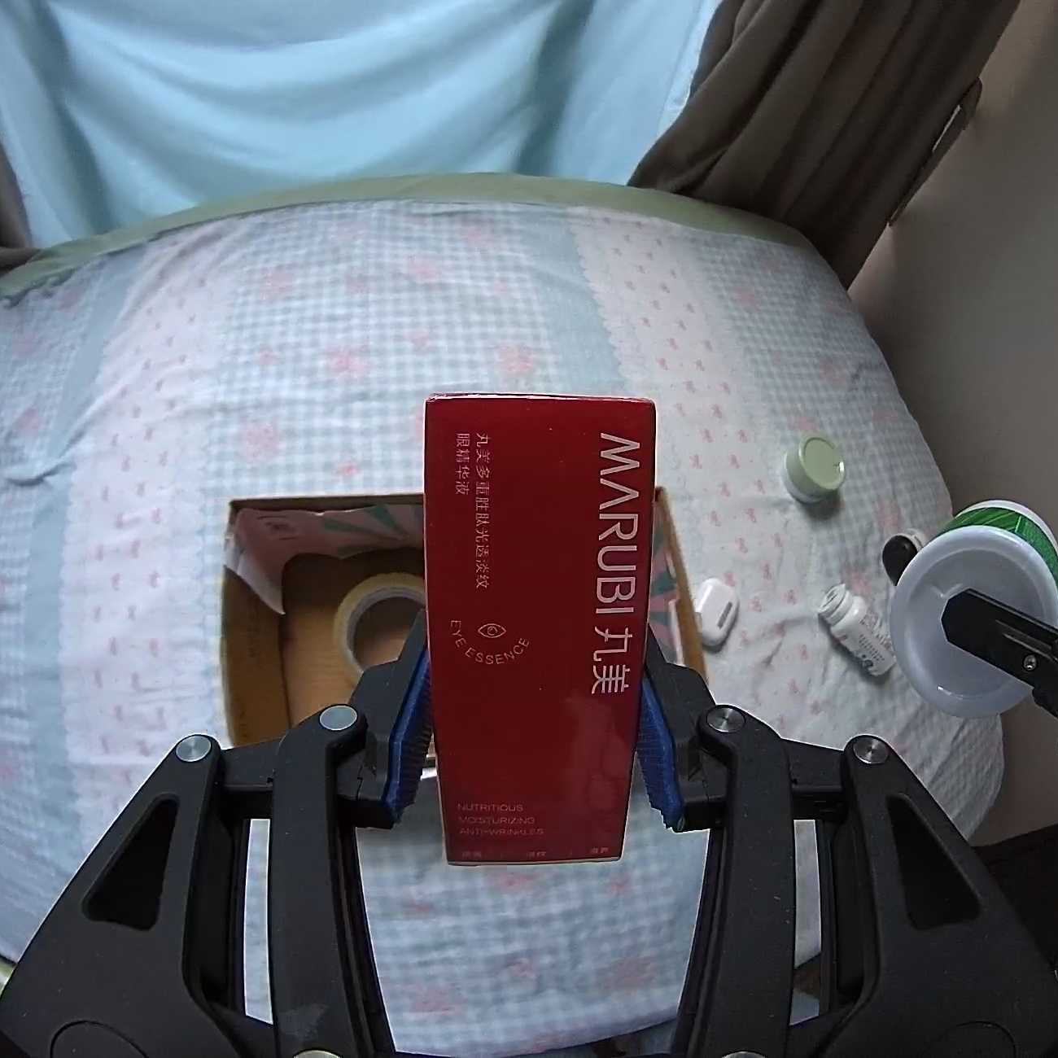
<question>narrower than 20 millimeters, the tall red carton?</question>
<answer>No</answer>
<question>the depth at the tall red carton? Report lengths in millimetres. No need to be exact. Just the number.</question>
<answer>83</answer>
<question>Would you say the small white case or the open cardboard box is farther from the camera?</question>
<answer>small white case</answer>
